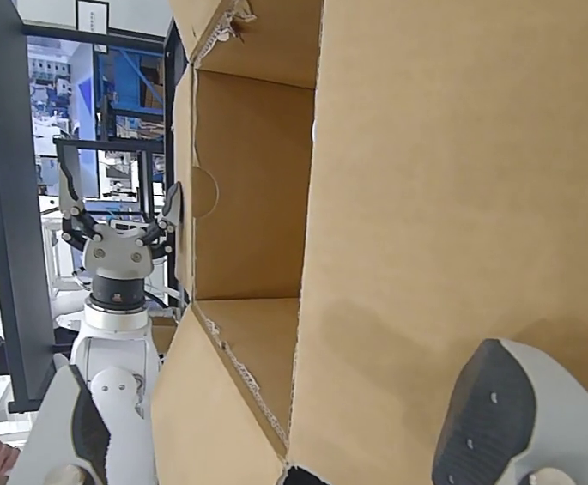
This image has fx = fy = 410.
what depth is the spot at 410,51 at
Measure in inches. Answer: About 5.1 in.
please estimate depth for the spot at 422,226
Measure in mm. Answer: Approximately 128 mm.
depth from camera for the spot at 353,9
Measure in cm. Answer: Estimated at 14.3 cm.
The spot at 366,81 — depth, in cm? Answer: Close to 14.1 cm.
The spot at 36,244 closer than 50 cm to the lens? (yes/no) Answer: No.
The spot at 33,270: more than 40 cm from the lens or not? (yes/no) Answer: Yes.
